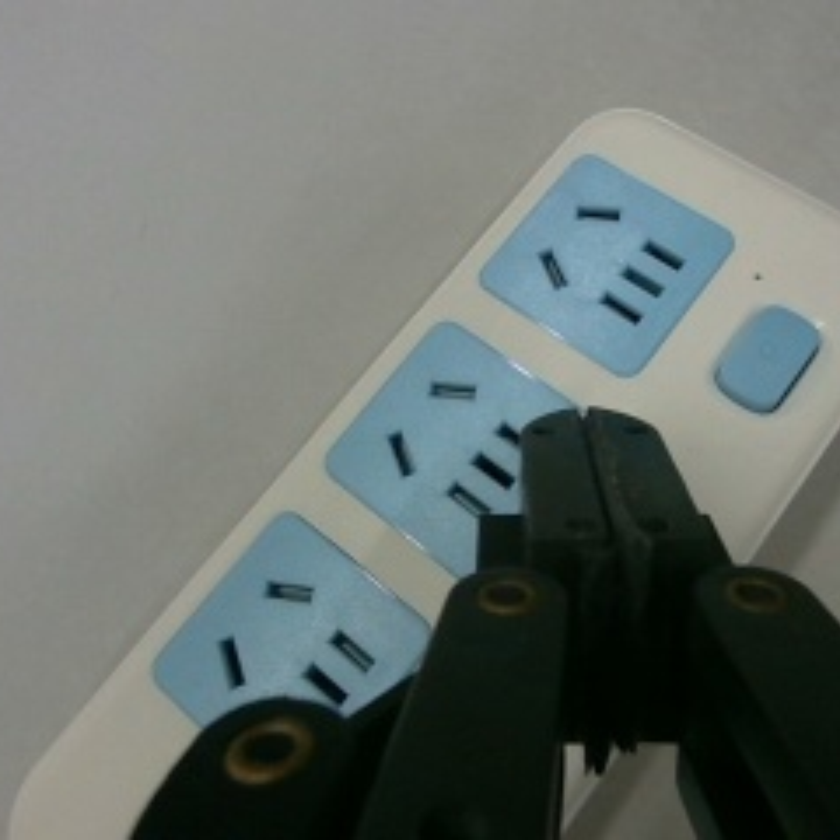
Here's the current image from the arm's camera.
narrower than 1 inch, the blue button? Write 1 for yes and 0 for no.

1

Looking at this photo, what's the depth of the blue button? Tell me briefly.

Depth: 4.9 inches.

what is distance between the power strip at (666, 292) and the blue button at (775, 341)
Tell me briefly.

roughly 0.8 inches

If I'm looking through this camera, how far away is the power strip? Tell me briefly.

5.2 inches.

